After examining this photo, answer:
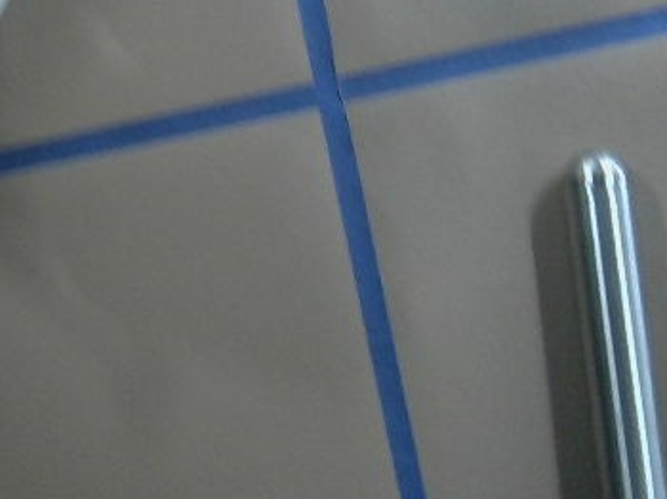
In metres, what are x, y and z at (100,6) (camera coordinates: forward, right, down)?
(0.331, -0.088, -0.091)

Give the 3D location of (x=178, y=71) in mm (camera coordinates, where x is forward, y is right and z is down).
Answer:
(331, -58, -67)

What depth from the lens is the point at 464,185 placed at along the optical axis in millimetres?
328

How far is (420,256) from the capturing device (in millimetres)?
332

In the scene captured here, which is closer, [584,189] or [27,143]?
[584,189]

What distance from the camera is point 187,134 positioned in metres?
0.334

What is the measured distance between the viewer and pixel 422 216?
12.99 inches

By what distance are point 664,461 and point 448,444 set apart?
77 mm

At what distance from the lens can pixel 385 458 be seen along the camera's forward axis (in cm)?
34.1

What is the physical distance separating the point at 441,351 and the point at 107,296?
0.424 feet

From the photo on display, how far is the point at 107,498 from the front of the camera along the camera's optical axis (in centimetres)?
35.1

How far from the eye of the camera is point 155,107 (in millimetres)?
333

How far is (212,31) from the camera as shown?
0.329 metres

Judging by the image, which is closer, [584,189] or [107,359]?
[584,189]

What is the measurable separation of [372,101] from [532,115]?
0.193 ft

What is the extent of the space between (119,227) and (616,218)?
7.21 inches

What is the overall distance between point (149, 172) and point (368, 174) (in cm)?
8.3

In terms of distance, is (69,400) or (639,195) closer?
(639,195)

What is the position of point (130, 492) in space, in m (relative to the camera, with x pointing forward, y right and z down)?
(0.350, -0.079, 0.095)

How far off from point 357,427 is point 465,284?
0.225ft

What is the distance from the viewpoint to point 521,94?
1.059 ft
